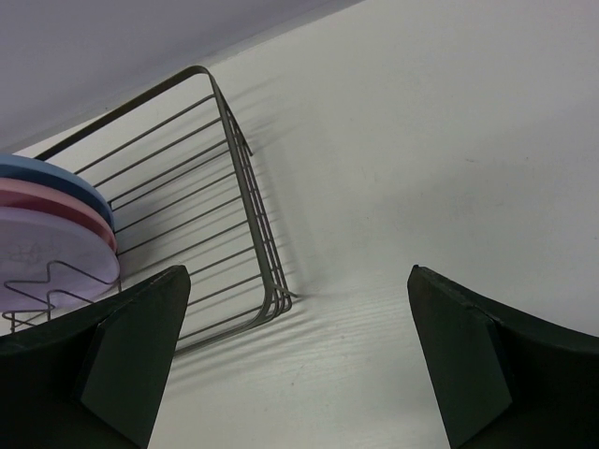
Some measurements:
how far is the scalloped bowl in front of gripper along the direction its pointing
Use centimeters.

scalloped bowl not visible

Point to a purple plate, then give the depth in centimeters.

x=56, y=248, 35.1 centimeters

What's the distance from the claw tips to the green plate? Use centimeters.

not found

